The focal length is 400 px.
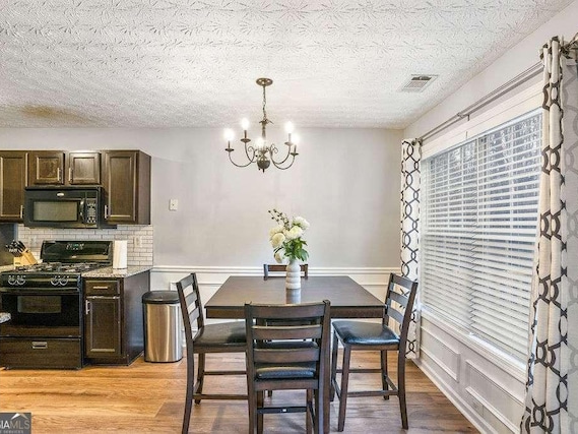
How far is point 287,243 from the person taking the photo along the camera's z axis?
2770 millimetres

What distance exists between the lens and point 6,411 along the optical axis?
2853mm

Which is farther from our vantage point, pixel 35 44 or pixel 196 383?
pixel 196 383

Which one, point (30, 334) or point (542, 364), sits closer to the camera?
point (542, 364)

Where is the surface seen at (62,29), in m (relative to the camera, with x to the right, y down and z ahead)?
(-1.21, -1.00, 2.15)

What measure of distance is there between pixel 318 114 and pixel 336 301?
196 cm

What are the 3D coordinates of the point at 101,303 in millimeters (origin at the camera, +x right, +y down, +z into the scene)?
(-1706, 784, 3640)

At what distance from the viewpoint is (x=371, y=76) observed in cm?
280

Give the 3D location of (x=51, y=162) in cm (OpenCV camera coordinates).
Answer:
(-236, -55, 399)

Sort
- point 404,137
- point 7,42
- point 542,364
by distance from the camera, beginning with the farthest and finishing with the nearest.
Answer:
1. point 404,137
2. point 7,42
3. point 542,364

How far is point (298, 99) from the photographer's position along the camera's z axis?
3312mm

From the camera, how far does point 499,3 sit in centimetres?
187

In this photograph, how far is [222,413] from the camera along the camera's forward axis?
283 cm

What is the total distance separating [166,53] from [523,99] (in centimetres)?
205

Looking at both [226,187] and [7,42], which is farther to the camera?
[226,187]

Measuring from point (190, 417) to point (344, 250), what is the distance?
2.29m

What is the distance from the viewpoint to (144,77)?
2860 mm

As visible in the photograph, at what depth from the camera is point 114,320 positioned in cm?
365

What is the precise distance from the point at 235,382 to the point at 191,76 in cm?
243

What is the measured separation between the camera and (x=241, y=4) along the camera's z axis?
1883 millimetres

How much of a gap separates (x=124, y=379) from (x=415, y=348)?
262 centimetres

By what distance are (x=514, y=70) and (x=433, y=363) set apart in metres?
2.37

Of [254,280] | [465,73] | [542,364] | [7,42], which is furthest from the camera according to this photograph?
[254,280]
